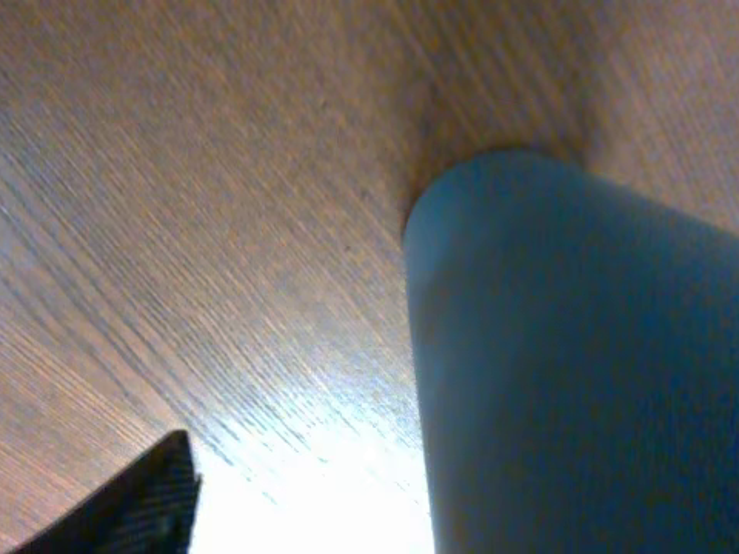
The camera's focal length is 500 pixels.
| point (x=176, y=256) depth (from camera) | 17.9cm |
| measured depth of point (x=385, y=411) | 21.5cm |
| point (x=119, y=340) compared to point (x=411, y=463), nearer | Point (x=119, y=340) |
